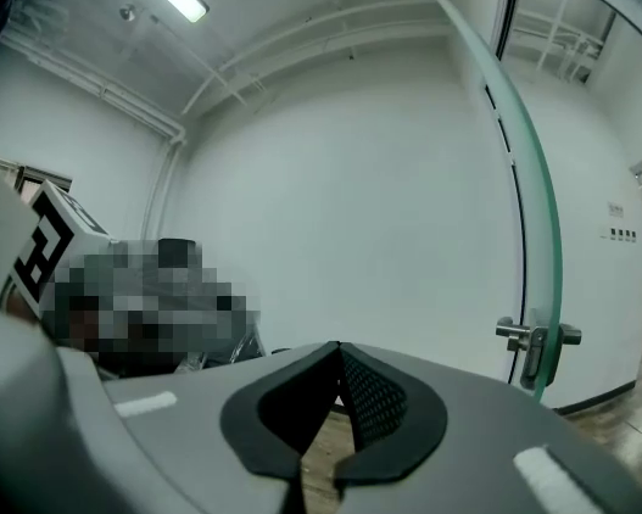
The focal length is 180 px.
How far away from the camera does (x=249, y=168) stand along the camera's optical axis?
1.684 meters

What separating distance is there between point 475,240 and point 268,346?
158.7cm

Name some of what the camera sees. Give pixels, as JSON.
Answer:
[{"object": "handle", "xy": [535, 340]}]

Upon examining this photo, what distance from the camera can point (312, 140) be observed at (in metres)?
1.393

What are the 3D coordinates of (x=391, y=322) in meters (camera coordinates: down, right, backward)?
(0.387, 0.410, -0.998)

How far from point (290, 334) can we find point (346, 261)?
0.670 meters

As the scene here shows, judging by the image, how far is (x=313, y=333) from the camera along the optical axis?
47.51 inches

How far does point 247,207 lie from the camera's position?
1.612 m

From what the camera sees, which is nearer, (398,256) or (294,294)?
(398,256)

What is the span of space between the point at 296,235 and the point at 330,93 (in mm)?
1402

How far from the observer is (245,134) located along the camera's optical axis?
1815 mm

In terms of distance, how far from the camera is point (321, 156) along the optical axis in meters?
1.336

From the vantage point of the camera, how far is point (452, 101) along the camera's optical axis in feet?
2.970

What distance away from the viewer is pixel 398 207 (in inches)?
40.97

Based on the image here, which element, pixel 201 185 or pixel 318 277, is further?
pixel 201 185

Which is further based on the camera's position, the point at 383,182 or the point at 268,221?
the point at 268,221

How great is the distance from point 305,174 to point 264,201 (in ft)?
1.374

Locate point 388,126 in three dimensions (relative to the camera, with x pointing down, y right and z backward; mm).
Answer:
(-963, 469, -1119)
